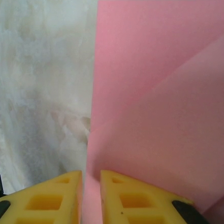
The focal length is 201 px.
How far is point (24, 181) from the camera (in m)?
0.20
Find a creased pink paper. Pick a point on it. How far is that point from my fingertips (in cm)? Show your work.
Where the fingertips would meet: pixel (92, 179), depth ≈ 9.3 cm
Creased pink paper: pixel (172, 107), depth ≈ 6.5 cm
Forward = object depth - fingertip depth = 6.5 - 9.3 = -2.8 cm
Right of the fingertips ≈ 2.6 cm
Down from the fingertips ≈ -3.4 cm
Distance = √(forward² + right² + down²) = √((-2.8)² + 2.6² + (-3.4)²) = 5.1 cm
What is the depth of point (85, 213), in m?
0.11
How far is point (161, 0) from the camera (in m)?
0.06
